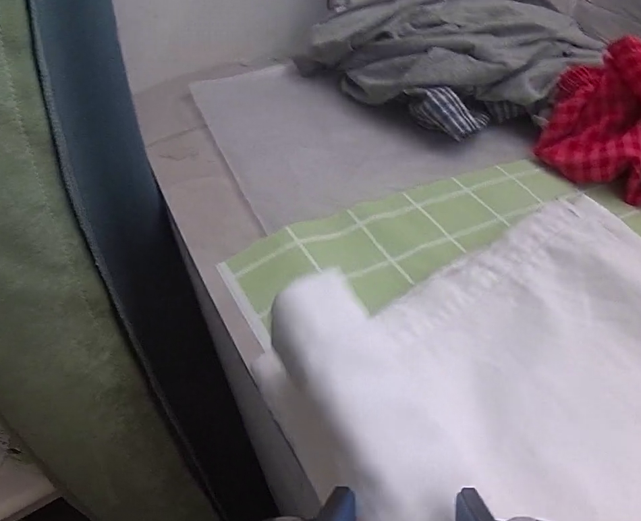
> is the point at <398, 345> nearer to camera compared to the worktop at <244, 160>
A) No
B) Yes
B
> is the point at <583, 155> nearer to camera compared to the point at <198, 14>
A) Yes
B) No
A
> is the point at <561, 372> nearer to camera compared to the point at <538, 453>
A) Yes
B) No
B
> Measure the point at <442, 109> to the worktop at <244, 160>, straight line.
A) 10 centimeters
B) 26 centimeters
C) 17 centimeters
C
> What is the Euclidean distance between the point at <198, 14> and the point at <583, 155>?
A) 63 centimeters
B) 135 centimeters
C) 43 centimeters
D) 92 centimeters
C
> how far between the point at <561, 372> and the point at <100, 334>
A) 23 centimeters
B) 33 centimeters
B
